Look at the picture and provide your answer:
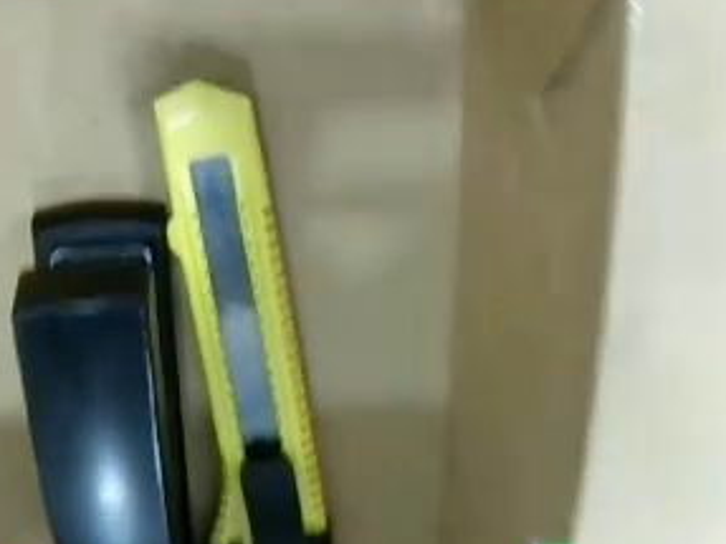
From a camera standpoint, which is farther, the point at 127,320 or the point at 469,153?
the point at 469,153

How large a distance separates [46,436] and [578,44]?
133mm

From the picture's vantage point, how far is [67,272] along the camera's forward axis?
18.3cm

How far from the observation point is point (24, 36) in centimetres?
20.4

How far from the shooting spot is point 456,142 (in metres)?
0.229

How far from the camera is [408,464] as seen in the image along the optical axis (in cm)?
25.1

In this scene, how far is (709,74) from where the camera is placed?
0.149 meters

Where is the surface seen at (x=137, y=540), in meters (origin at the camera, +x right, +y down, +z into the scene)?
(-0.051, 0.062, 0.201)

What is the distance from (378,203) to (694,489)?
0.104m

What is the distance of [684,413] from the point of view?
6.62 inches

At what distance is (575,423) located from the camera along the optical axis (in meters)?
0.170

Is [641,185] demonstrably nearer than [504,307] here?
Yes

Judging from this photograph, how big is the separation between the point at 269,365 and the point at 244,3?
0.291 feet

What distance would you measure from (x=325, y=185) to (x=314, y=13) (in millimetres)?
42

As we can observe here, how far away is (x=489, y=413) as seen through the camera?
0.218 metres

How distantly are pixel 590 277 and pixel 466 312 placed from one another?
7.2 centimetres

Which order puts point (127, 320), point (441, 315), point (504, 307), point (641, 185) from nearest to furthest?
1. point (641, 185)
2. point (127, 320)
3. point (504, 307)
4. point (441, 315)

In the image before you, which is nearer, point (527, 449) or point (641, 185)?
point (641, 185)

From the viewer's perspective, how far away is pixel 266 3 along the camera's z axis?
21.2cm

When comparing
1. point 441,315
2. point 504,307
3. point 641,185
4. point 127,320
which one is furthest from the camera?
point 441,315

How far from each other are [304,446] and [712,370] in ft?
0.361

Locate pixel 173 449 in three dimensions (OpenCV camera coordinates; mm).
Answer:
(-45, 42, 213)

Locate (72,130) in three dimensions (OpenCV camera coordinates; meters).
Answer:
(-0.070, -0.035, 0.212)
